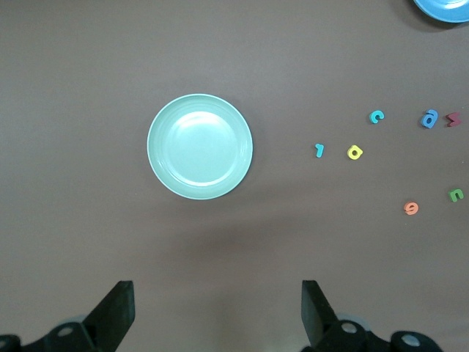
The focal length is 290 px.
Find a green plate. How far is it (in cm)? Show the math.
Pixel: (200, 147)
Edge pixels: (146, 147), (252, 147)
Size in the image = 252 - 146 = 106 px
Real size ≈ 19.8 cm
Depth = focal length × real size / size in the image = 290 × 19.8 / 106 = 54.2 cm
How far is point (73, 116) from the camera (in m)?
0.543
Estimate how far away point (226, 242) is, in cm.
58.9
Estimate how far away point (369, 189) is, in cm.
57.6
